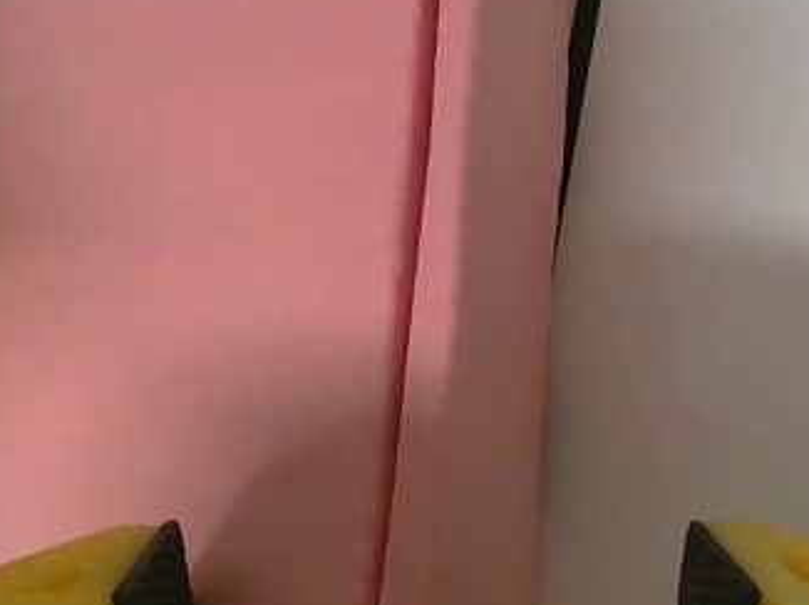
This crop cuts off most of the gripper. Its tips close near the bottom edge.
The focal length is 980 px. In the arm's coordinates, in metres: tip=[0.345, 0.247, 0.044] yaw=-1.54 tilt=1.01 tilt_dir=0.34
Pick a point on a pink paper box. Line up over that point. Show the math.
Pink paper box: at (189, 145)
Going straight down, the gripper lands at: (433, 577)
Gap right in the image ≈ -0.026 m
Gap up in the image ≈ 0.051 m
Image right, in the arm's axes = (cos(yaw), sin(yaw)) = (cos(-1.54), sin(-1.54)) = (0.031, -1.000)
Image up, in the arm's axes = (-sin(yaw), cos(yaw)) = (1.000, 0.031)
Move = gap right × image right + gap up × image up = -0.026 × (0.031, -1.000) + 0.051 × (1.000, 0.031) = (0.050, 0.028) m
Target = tip + move = (0.345, 0.247) + (0.050, 0.028) = (0.395, 0.275) m
Length of the move = √(0.050² + 0.028²) = 0.057 m
Lined up to begin with (within 0.02 m)? 0.057 ≥ 0.02, so no
